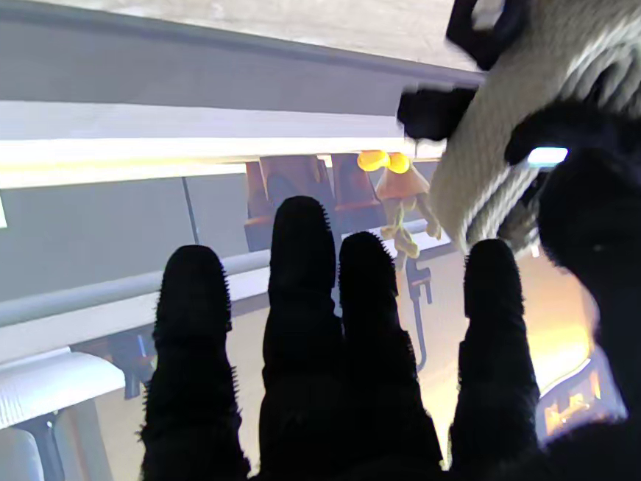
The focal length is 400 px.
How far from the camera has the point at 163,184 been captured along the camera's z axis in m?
0.41

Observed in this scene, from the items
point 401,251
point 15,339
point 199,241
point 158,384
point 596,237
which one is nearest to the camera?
point 596,237

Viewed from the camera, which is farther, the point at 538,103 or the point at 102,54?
the point at 102,54

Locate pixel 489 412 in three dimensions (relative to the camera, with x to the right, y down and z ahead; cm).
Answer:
(4.4, 4.5, 9.9)

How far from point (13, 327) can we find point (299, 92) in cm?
36.0

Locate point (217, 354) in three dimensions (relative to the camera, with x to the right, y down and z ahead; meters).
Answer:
(-0.026, 0.030, 0.109)

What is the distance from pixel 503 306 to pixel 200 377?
0.09 metres

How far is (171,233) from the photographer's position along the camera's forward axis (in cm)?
41.0

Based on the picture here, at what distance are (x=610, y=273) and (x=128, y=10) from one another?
1.492ft

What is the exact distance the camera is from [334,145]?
520mm

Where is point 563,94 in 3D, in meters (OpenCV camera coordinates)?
(0.073, -0.044, 0.113)

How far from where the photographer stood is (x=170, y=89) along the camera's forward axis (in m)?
0.42

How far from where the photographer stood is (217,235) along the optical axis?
0.43 metres

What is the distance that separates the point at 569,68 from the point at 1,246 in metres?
0.40

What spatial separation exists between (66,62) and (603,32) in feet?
1.37

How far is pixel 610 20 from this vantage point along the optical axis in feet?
0.34

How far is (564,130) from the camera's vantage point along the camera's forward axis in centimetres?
10.9

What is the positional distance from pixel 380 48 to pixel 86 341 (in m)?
0.47

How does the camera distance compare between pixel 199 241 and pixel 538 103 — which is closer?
pixel 538 103

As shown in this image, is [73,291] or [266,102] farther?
[266,102]

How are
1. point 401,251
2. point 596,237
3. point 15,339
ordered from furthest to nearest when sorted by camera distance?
point 401,251 > point 15,339 > point 596,237

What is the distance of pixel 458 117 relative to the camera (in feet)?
0.48

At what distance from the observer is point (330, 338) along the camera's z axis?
0.305 feet
